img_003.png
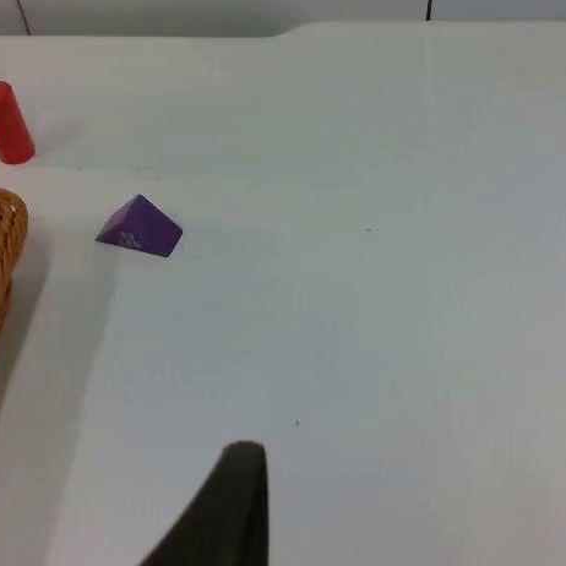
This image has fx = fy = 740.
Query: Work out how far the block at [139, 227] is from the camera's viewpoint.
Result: 52.1 cm
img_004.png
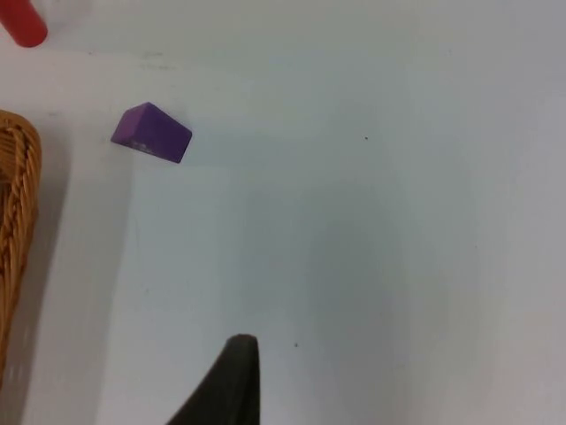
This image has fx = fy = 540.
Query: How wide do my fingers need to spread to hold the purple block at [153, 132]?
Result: 3.5 cm
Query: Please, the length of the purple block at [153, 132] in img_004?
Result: 5.8 cm
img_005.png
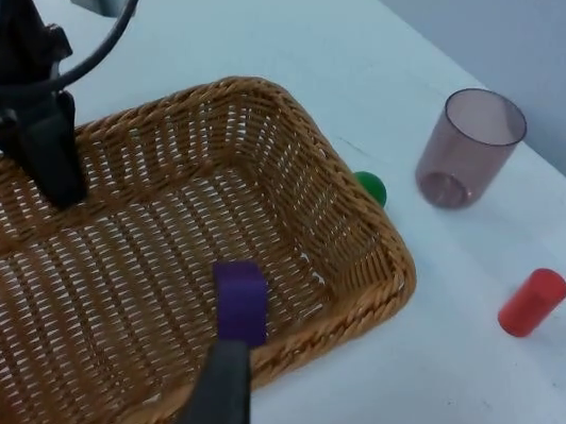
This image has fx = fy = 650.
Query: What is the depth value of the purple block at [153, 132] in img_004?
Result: 40.1 cm
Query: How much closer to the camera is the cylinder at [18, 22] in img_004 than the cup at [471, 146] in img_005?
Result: 11.9 cm
